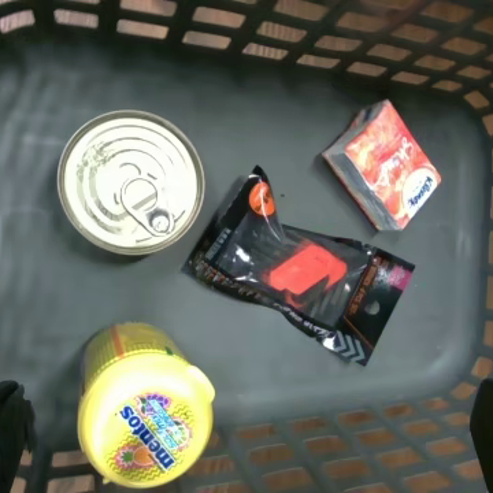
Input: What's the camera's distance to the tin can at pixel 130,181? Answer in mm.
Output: About 233 millimetres.
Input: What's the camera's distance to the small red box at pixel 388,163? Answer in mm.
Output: About 289 millimetres.
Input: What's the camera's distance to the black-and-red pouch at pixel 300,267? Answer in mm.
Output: About 284 millimetres.
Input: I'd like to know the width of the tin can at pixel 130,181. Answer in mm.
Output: About 74 millimetres.
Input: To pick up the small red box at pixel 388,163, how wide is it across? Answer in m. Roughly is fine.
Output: About 0.06 metres.
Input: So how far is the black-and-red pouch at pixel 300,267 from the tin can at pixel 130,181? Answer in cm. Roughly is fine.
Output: About 12 centimetres.
